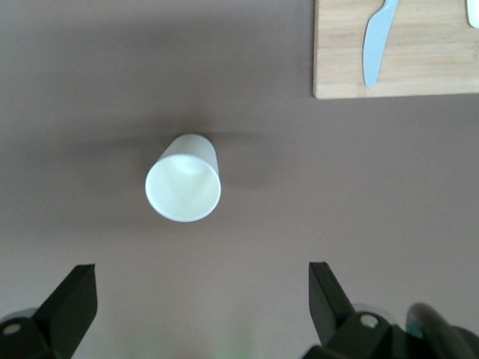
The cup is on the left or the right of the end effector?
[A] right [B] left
[B] left
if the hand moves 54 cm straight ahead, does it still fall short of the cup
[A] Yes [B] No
[B] No
